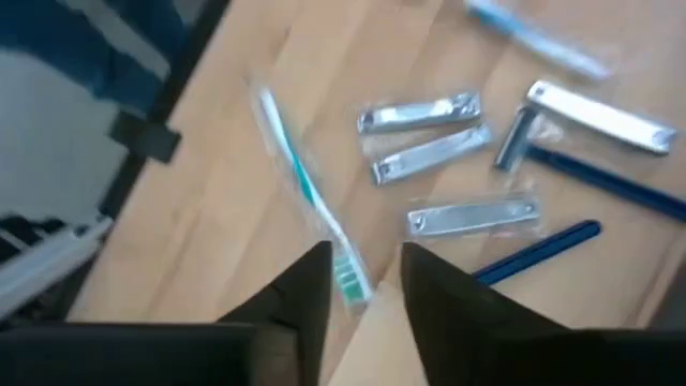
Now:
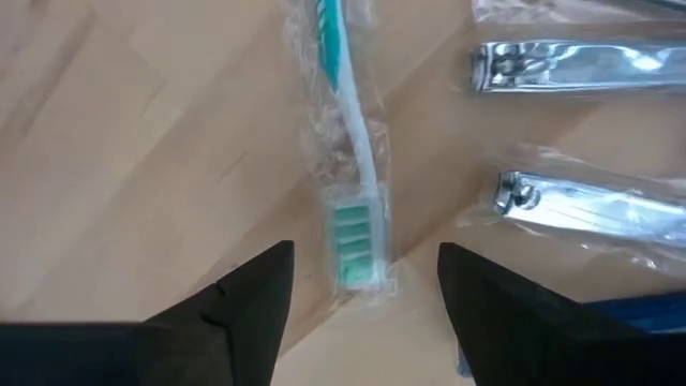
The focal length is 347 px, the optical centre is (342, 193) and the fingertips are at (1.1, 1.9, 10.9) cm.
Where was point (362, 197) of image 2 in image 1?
[346, 252]
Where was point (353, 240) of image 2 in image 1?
[346, 274]
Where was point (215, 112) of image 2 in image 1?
[265, 233]
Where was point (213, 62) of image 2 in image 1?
[258, 212]
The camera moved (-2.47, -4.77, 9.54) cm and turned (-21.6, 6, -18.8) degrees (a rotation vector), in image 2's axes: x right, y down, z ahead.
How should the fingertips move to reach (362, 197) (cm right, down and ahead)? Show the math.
Same point in image 1: (346, 252)
Lens distortion: small
Without the rotation = (346, 252) rotated by (21.6, -6, 18.8) degrees = (312, 114)
Disparity in y = 114 − 197 = -83 px
Pixels from centre = 114 − 193 = -79 px
Depth = (focal length × move down − pixels from centre × move ahead) ÷ disparity = (347 × (-4.77) − (-79) × 9.54) ÷ (-83) = (-1655.19 − (-753.66)) ÷ (-83) = -901.53 ÷ (-83) = 10.9 cm
Right of the camera = (x − centre x) × depth ÷ focal length = (362 − 342) × 10.9 ÷ 347 = 0.6 cm
Down from the camera = (y − centre y) × depth ÷ focal length = (197 − 193) × 10.9 ÷ 347 = 0.1 cm
From the fingertips = (right, down, depth) − fingertips = (0.6, 0.1, 10.9) − (1.1, 1.9, 10.9) = (-0.5, -1.8, 0.0) cm
Between the fingers? maybe
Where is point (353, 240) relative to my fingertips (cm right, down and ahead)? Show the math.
Same point in image 1: (346, 274)
Lens distortion: small
Without the rotation = (346, 274) rotated by (21.6, -6, 18.8) degrees = (305, 135)
Disparity in y = 135 − 240 = -105 px
Pixels from centre = 135 − 193 = -58 px
Depth = (focal length × move down − pixels from centre × move ahead) ÷ disparity = (347 × (-4.77) − (-58) × 9.54) ÷ (-105) = (-1655.19 − (-553.32)) ÷ (-105) = -1101.87 ÷ (-105) = 10.5 cm
Right of the camera = (x − centre x) × depth ÷ focal length = (353 − 342) × 10.5 ÷ 347 = 0.3 cm
Down from the camera = (y − centre y) × depth ÷ focal length = (240 − 193) × 10.5 ÷ 347 = 1.4 cm
From the fingertips = (right, down, depth) − fingertips = (0.3, 1.4, 10.5) − (1.1, 1.9, 10.9) = (-0.8, -0.5, -0.4) cm
Between the fingers? yes
